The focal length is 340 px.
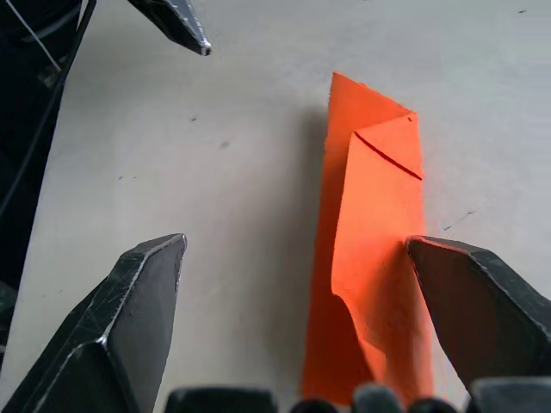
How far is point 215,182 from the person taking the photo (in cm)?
17.6

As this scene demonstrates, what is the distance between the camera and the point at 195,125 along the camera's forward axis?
0.663 ft

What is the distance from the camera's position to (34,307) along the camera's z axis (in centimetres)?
15.4

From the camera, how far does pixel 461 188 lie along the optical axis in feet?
0.466

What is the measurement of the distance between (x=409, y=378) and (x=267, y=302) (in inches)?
2.24

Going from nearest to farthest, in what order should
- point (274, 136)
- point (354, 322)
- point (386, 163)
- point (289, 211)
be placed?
1. point (354, 322)
2. point (386, 163)
3. point (289, 211)
4. point (274, 136)

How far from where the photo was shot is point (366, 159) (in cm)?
12.5

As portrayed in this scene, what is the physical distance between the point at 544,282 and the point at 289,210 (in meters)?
0.098

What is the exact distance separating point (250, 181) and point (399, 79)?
10.4 centimetres

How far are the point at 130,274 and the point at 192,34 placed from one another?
92mm

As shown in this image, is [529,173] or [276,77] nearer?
[529,173]

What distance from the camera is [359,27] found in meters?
0.221

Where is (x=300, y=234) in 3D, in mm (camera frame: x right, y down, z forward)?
(10, 12, 145)

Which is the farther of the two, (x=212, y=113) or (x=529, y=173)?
(x=212, y=113)

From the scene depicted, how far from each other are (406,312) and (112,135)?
200mm

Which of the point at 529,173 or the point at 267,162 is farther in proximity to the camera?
the point at 267,162

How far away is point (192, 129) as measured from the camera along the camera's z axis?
201 mm

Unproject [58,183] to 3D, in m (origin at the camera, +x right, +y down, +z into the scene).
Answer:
(-0.131, -0.013, 0.201)

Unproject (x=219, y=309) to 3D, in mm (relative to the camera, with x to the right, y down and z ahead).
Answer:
(-22, 41, 134)

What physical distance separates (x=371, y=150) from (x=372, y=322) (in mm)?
67

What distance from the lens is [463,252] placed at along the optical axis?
7.6cm

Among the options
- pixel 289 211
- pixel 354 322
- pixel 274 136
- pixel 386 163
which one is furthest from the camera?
pixel 274 136

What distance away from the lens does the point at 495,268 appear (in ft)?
0.229
